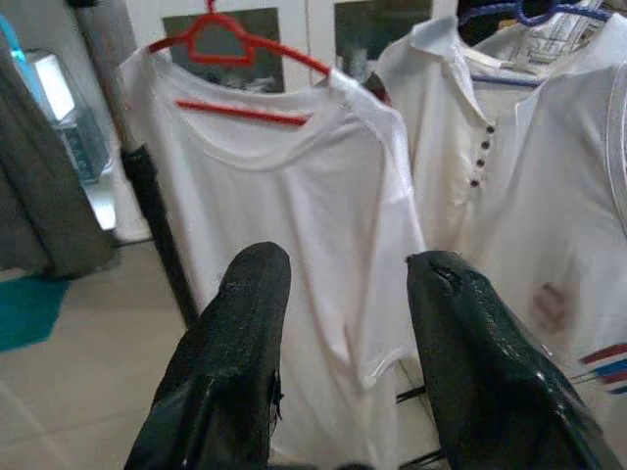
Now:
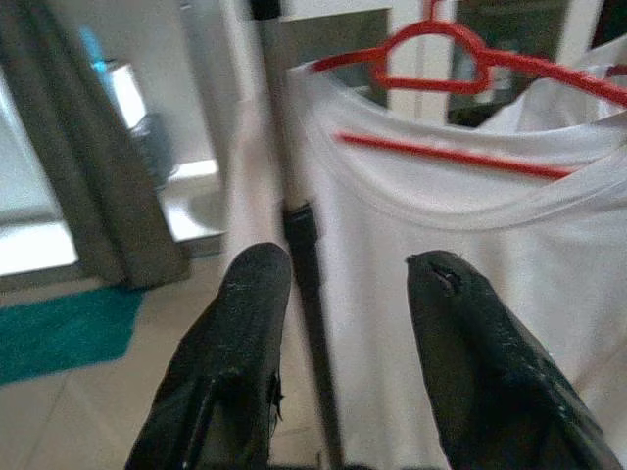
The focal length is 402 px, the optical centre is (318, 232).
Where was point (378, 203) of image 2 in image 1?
[208, 153]
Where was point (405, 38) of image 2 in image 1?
[201, 27]
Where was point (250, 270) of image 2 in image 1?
on the gripper
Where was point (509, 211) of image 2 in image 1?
[284, 152]
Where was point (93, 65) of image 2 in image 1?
[12, 54]
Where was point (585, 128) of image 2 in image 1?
[310, 89]
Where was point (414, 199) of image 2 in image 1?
[229, 148]
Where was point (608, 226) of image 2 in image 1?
[337, 158]
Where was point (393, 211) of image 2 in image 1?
[218, 159]
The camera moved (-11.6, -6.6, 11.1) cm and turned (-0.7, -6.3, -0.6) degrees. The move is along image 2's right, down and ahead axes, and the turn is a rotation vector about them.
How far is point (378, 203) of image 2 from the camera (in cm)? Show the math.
In image 1: (208, 153)
Lens distortion: small
Without the rotation = (208, 153) rotated by (0.7, 6.3, 0.6) degrees = (255, 149)
Disparity in x = 255 - 378 = -123 px
Pixels from centre = 255 - 318 = -63 px
Depth = (focal length * move right - pixels from centre * move ahead) / disparity = (402 * (-11.6) - (-63) * 11.1) / (-123) = (-4663.2 - (-699.3)) / (-123) = -3963.9 / (-123) = 32.2 cm
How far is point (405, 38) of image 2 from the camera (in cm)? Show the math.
In image 1: (201, 27)
Lens distortion: small
Without the rotation = (201, 27) rotated by (0.7, 6.3, 0.6) degrees = (249, 25)
Disparity in x = 249 - 405 = -156 px
Pixels from centre = 249 - 318 = -69 px
Depth = (focal length * move right - pixels from centre * move ahead) / disparity = (402 * (-11.6) - (-69) * 11.1) / (-156) = (-4663.2 - (-765.9)) / (-156) = -3897.3 / (-156) = 25.0 cm
